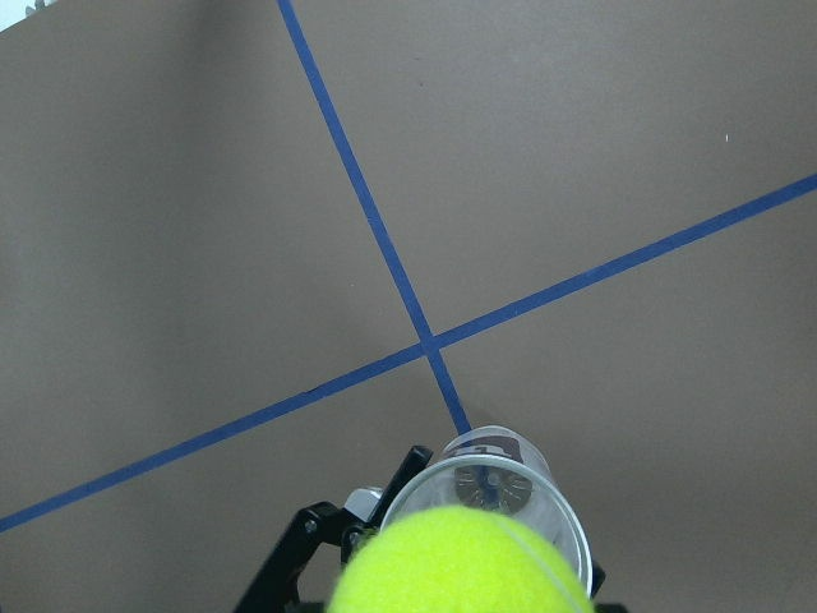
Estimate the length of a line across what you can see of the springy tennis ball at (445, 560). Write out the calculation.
True size ≈ 5.5 cm
Edge pixels: (351, 560), (563, 560)
Apparent size = 563 - 351 = 212 px
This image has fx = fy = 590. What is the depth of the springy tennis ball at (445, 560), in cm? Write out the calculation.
Depth = focal length * true size / apparent size = 590 * 5.5 / 212 = 15.3 cm
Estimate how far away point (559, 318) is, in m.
0.416
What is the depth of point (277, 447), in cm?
43.8
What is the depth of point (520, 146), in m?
0.432
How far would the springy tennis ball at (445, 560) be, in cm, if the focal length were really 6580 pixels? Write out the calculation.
Depth = focal length * true size / apparent size = 6580 * 5.5 / 212 = 170.7 cm
